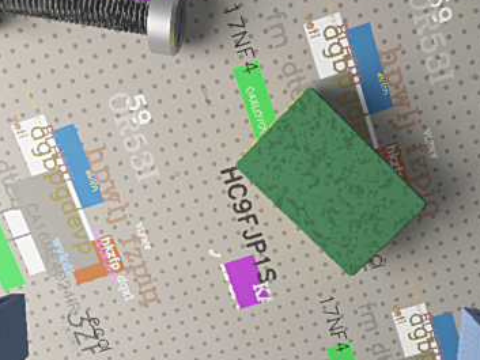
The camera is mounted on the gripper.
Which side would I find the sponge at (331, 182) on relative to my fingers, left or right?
Right
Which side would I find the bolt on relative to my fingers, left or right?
Left
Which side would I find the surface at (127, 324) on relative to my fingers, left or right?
Left
